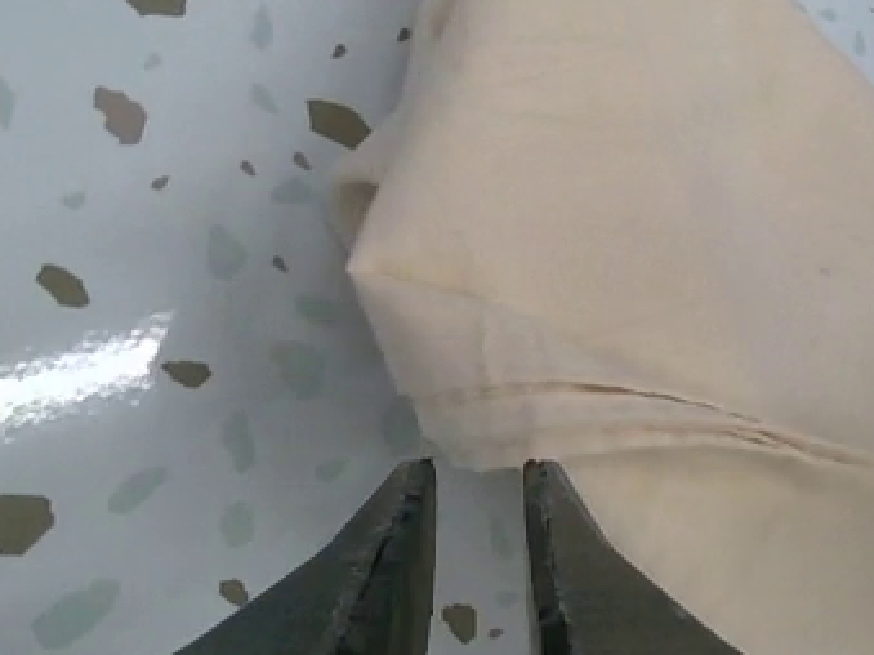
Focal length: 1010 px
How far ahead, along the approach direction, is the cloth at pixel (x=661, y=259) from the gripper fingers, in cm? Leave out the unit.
11.8
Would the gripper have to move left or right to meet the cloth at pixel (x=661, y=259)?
right
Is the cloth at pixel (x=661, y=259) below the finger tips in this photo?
no
